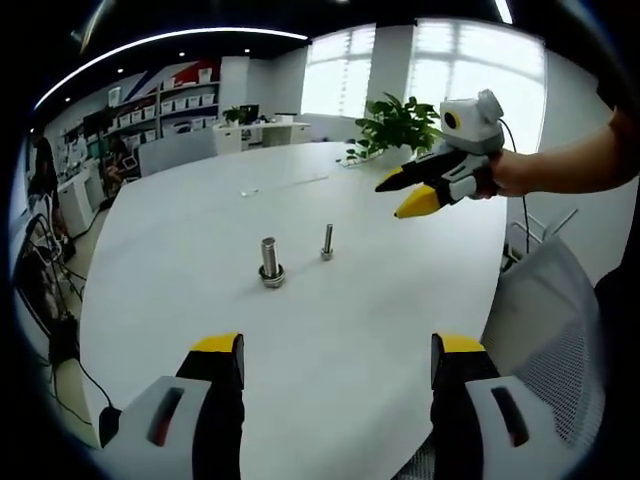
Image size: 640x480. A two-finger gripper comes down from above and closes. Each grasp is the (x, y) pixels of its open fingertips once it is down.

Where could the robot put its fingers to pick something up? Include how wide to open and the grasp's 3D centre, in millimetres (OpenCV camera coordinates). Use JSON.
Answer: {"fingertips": [[254, 263], [285, 260]], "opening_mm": 40, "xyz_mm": [-77, 21, 261]}

